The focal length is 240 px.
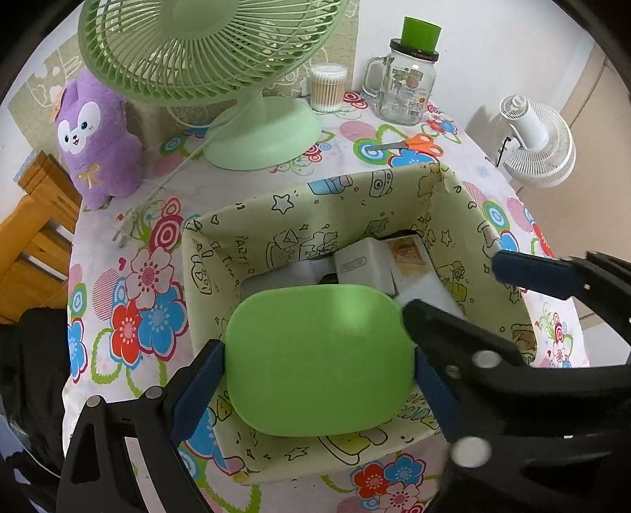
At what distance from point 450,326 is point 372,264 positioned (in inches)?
4.38

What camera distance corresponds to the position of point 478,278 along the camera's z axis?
0.489 feet

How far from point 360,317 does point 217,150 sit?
291 millimetres

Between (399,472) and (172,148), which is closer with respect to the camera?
(399,472)

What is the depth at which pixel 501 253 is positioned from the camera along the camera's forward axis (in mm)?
108

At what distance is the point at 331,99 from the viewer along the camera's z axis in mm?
306

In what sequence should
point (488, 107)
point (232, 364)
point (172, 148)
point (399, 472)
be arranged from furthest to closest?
point (488, 107), point (172, 148), point (399, 472), point (232, 364)

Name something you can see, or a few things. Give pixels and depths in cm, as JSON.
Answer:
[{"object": "fabric bin", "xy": [276, 225], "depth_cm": 15.0}, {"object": "flowery tablecloth", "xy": [118, 276], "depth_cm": 21.8}, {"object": "green fan", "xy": [237, 79], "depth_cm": 14.2}]

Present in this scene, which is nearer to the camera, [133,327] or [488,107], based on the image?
[133,327]

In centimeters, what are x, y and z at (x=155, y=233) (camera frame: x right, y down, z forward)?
(-19.5, -5.0, 24.0)

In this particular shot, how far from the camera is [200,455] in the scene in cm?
15.8

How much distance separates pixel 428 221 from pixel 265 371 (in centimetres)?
17.5

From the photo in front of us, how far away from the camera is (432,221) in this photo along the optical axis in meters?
0.186

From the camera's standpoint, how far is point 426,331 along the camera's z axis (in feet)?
0.260

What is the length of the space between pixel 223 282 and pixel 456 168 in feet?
1.115

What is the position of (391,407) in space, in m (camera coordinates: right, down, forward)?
(0.033, 0.060, 0.096)

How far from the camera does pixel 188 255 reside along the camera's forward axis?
0.124 m

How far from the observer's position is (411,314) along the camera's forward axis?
0.292 feet
